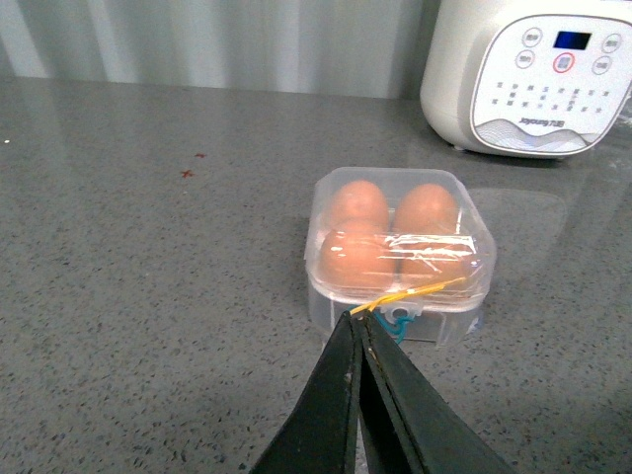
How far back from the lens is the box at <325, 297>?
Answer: 20.8 cm
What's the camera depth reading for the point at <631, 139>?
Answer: 54.6 cm
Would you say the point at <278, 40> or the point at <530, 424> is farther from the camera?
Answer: the point at <278, 40>
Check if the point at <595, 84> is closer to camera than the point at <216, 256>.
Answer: no
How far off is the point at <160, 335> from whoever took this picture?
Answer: 21.8 cm
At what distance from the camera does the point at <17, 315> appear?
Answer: 22.5 cm
